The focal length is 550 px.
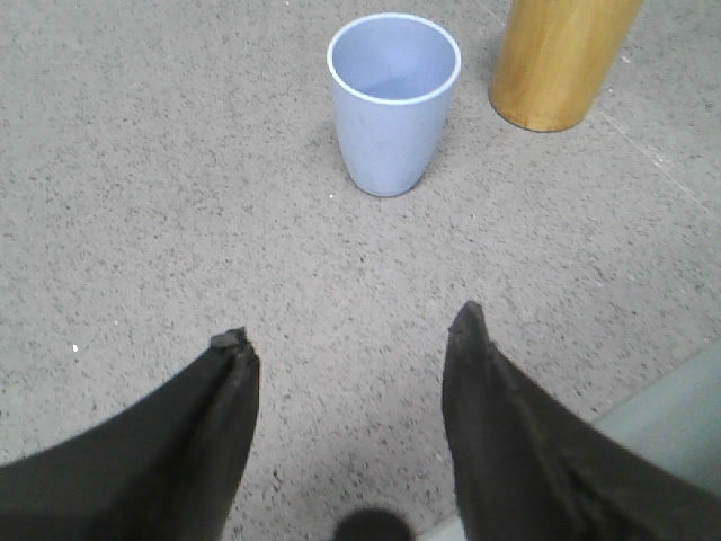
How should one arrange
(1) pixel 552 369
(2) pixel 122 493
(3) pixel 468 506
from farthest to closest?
(1) pixel 552 369
(3) pixel 468 506
(2) pixel 122 493

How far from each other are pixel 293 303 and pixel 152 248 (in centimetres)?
10.7

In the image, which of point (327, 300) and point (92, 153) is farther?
point (92, 153)

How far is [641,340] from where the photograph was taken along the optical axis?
34.3 cm

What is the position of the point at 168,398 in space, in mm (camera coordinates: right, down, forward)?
(-29, 23, 85)

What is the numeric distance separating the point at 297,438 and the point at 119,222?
0.650 ft

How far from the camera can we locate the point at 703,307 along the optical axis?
0.36 m

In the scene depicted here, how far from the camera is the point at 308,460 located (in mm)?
305

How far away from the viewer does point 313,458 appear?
1.002 feet

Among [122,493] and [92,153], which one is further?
[92,153]

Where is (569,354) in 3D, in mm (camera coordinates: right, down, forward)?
(127, 66, 338)

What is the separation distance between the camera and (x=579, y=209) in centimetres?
39.6

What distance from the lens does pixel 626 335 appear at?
0.34 m

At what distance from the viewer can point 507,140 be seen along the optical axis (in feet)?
1.42

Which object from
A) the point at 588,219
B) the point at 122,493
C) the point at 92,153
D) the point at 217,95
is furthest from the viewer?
the point at 217,95

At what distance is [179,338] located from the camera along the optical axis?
1.123 feet

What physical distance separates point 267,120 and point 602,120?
0.27 metres

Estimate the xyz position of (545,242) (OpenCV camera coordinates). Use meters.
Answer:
(0.127, -0.002, 0.381)

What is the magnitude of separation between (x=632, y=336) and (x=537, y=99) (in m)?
0.18

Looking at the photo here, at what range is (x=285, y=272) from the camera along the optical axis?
368mm

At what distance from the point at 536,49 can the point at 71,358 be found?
0.36 meters

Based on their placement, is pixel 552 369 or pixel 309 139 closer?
pixel 552 369

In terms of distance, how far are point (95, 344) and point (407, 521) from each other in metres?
0.21
